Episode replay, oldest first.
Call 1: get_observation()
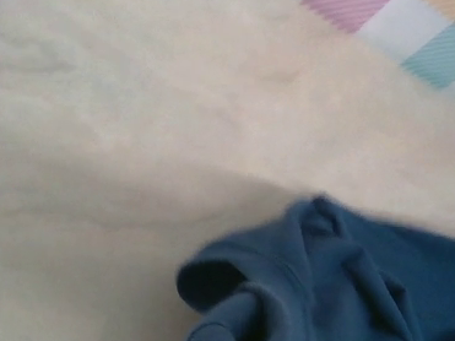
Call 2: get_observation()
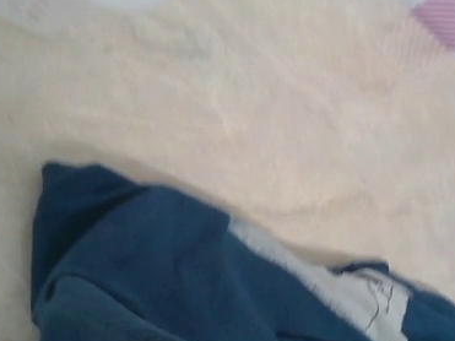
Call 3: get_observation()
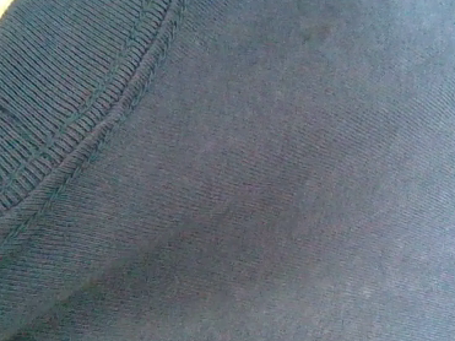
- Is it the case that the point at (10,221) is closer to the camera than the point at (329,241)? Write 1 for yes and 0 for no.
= 1
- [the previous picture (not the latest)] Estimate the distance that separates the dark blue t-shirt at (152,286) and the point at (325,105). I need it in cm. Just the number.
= 25.8
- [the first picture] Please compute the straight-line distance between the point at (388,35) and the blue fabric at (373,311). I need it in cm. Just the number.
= 40.6
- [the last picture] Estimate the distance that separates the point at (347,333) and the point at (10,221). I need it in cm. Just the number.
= 8.9
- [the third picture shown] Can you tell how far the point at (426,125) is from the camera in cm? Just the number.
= 13.5
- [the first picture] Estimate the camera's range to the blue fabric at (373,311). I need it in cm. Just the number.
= 33.4
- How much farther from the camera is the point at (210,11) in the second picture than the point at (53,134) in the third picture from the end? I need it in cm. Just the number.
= 8.5
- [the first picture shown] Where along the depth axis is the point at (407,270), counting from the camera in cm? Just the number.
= 39.2
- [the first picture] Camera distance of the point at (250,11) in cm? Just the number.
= 51.2
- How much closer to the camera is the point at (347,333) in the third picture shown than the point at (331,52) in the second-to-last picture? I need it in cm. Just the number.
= 35.9
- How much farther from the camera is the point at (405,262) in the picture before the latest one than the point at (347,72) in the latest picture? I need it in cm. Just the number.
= 33.8
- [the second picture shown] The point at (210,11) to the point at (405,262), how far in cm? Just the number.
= 29.3
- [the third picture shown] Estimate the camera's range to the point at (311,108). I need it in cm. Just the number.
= 11.8
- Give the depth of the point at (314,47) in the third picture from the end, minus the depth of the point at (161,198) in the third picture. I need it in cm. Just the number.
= 44.9
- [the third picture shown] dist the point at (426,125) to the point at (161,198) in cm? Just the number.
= 8.0
